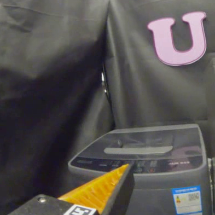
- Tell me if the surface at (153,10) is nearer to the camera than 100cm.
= Yes.
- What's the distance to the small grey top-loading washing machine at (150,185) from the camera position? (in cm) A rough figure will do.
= 19
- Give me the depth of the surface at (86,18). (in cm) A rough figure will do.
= 44
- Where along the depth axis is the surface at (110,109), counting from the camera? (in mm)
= 463
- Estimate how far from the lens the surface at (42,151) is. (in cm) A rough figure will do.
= 39
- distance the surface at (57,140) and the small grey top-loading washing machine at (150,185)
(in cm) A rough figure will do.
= 29
